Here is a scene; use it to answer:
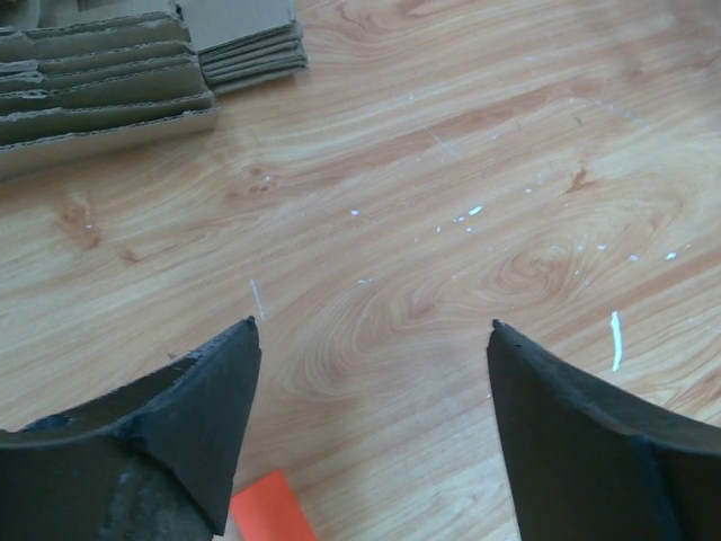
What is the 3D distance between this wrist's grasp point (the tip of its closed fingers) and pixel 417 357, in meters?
0.103

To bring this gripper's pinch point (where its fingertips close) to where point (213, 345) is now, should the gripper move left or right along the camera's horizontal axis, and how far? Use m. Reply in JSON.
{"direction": "left", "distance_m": 0.040}

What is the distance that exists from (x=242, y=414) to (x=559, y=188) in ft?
0.788

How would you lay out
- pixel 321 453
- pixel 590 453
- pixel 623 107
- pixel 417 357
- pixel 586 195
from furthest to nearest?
pixel 623 107 → pixel 586 195 → pixel 417 357 → pixel 321 453 → pixel 590 453

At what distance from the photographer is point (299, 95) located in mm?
291

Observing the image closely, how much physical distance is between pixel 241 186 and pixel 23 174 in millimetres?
106

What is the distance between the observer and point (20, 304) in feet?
0.754

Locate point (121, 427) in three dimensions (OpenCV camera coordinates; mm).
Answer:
(-35, 23, 73)

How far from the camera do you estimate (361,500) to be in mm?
220

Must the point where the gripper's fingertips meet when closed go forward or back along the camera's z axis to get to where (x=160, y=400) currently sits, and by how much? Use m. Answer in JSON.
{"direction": "back", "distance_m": 0.062}

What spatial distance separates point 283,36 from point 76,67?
0.330 feet

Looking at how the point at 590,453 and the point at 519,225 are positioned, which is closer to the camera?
the point at 590,453

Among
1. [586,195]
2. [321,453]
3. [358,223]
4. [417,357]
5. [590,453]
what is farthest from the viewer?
[586,195]

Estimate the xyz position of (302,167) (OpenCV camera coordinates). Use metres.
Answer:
(-0.032, -0.058, 0.275)

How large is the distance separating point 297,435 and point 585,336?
0.531 ft

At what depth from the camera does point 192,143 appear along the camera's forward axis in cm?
27.0

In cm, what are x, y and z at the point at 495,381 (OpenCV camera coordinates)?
(3.9, 3.2, 13.9)

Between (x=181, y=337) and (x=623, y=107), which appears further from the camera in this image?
(x=623, y=107)

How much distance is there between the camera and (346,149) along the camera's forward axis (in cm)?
28.2

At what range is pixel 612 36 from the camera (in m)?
0.346

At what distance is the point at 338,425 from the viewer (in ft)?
0.755

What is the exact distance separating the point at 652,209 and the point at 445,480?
211mm

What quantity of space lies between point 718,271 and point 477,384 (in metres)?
0.176

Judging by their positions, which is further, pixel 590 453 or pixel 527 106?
pixel 527 106

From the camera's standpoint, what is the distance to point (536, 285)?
269mm

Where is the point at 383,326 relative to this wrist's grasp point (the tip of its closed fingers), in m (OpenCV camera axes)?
(0.008, 0.010, 0.100)

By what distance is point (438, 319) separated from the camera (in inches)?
10.02
